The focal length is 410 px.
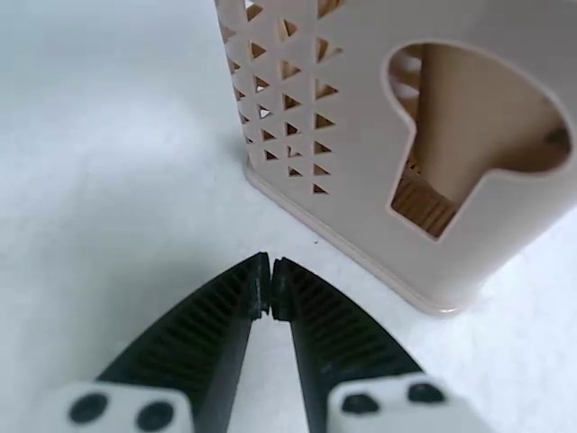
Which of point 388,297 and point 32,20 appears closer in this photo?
point 388,297

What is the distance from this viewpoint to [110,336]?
0.649 feet

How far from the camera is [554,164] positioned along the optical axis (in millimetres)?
106

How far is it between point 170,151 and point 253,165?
7.0 cm

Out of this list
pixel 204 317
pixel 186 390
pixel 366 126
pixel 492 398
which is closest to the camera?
pixel 186 390

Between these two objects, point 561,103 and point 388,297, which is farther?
point 388,297

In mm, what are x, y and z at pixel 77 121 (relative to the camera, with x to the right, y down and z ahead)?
(-147, -63, 271)

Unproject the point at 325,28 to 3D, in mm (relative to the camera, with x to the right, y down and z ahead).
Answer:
(7, -53, 116)

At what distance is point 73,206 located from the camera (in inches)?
9.31

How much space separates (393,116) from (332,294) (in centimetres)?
5.7

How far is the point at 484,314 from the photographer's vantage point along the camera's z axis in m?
0.201

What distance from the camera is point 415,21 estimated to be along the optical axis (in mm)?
97

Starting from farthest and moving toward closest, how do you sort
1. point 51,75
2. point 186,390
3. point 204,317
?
point 51,75
point 204,317
point 186,390

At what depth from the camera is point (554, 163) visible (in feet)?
0.347

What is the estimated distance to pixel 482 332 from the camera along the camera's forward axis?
0.197 m

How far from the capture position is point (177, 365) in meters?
0.087

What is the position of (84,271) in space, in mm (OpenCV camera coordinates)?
(-113, 29, 215)

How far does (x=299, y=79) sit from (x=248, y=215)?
0.108 meters

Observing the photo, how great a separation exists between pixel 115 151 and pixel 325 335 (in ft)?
0.697

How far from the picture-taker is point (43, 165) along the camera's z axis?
25.2cm

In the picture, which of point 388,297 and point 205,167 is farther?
point 205,167

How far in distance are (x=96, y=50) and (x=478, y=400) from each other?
1.105 ft

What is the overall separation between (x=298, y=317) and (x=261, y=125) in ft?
0.320
